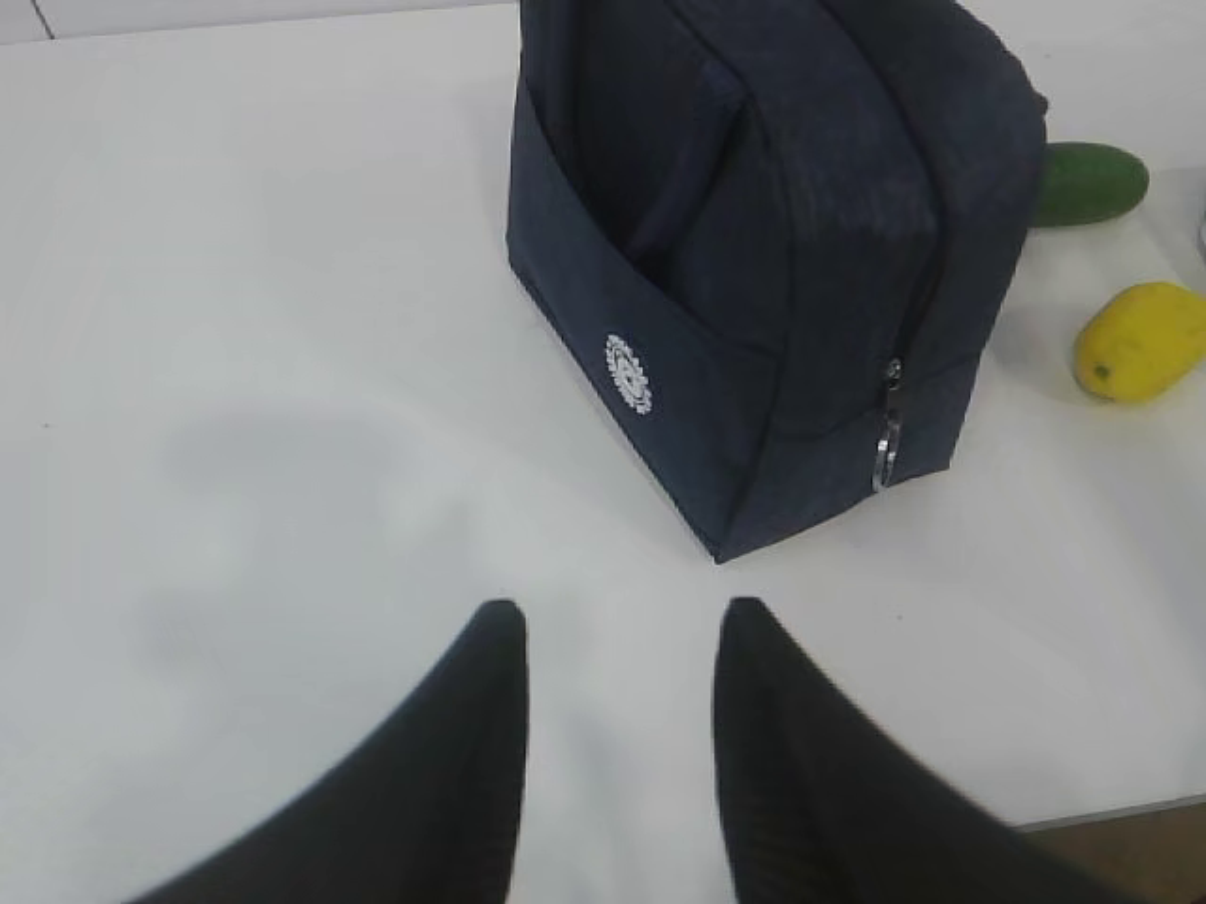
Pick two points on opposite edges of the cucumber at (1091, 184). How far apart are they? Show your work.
Real span ≈ 4.4 cm
Opposite edges: (1091, 144), (1091, 223)
Span in pixels = 223 - 144 = 79 px
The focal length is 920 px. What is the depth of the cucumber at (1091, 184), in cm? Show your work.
Distance = focal length · real span / span in pixels = 920 · 4.4 / 79 = 51.2 cm
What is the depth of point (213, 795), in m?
0.336
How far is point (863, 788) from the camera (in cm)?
7.6
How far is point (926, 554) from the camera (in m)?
0.405
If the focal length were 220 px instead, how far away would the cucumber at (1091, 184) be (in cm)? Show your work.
Distance = focal length · real span / span in pixels = 220 · 4.4 / 79 = 12.3 cm
